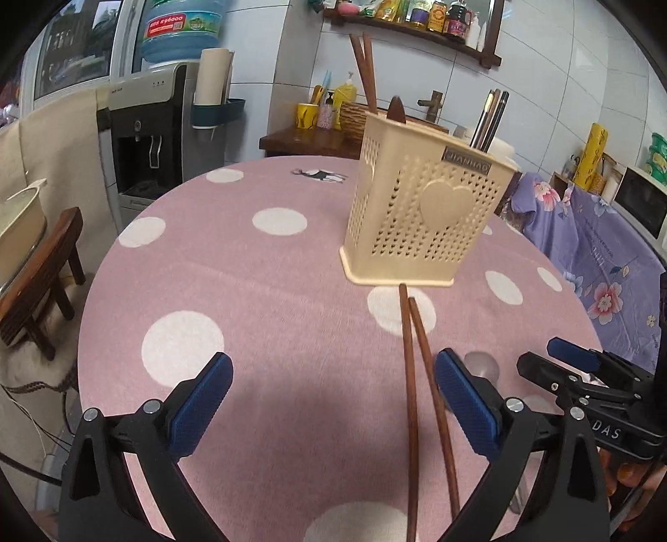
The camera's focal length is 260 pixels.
Input: Please compare the dark wooden spoon near [396, 111] and the pink dotted table near [250, 292] and say which is nearer to the camera.
A) the dark wooden spoon
B) the pink dotted table
Output: A
Input: Please compare the cream perforated utensil holder near [425, 217] and the spot at [516, 209] and say which is nearer to the camera.
A) the cream perforated utensil holder near [425, 217]
B) the spot at [516, 209]
Output: A
Input: Please compare the spot at [416, 242] and the spot at [276, 357] and say which is nearer to the camera.
A) the spot at [276, 357]
B) the spot at [416, 242]
Output: A
Input: Please compare the spot at [218, 296] and the spot at [188, 107] and say which is nearer to the camera.
A) the spot at [218, 296]
B) the spot at [188, 107]
Output: A
Input: Please compare the spot at [275, 419] and the spot at [404, 350] and say which is nearer to the camera.
A) the spot at [275, 419]
B) the spot at [404, 350]
Output: A
Input: Judging from the image, how far is the cream perforated utensil holder near [425, 217] from the dark wooden spoon near [396, 111]?
A) 32.8 cm
B) 17.6 cm
C) 5.0 cm
D) 9.4 cm
Output: D
